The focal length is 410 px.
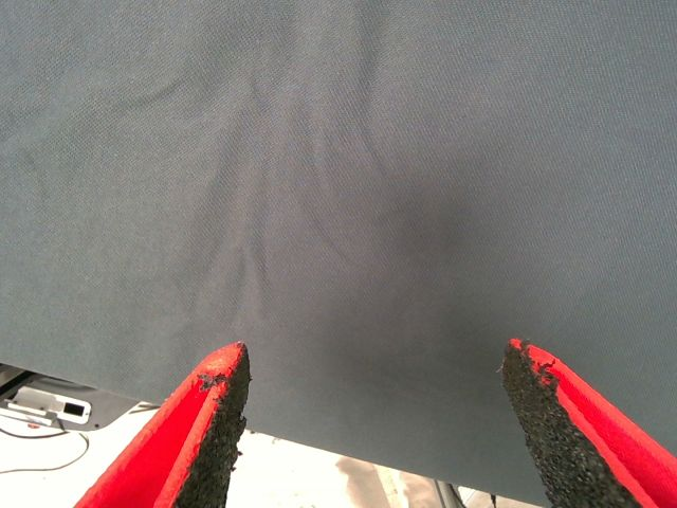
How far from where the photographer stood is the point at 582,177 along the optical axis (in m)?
0.167

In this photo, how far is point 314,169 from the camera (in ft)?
0.523

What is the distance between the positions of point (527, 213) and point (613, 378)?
103 mm

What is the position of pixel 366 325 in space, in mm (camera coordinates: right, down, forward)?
(12, 29, 184)

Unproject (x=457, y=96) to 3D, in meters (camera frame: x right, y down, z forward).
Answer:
(0.044, -0.062, 0.153)

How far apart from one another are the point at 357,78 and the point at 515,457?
0.204 meters

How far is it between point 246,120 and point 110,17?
0.055 meters

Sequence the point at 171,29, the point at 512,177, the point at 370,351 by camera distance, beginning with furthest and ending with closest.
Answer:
1. the point at 370,351
2. the point at 512,177
3. the point at 171,29

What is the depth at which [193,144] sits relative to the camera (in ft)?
0.501

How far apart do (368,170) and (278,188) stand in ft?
0.118

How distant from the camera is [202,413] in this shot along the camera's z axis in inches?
2.84

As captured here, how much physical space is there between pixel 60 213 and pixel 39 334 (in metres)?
0.057

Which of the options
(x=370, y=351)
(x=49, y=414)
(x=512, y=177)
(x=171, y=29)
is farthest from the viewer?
(x=49, y=414)

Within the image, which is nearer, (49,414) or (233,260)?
(233,260)

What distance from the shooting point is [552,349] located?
0.640 ft

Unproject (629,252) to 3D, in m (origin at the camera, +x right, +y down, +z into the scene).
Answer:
(0.129, -0.004, 0.180)

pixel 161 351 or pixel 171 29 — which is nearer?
pixel 171 29

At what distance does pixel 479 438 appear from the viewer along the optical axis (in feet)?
0.690

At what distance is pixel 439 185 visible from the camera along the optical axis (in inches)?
6.48

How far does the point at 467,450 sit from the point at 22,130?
243mm

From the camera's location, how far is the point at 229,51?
0.143 m

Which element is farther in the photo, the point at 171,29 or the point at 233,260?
the point at 233,260

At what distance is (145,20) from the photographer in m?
0.138
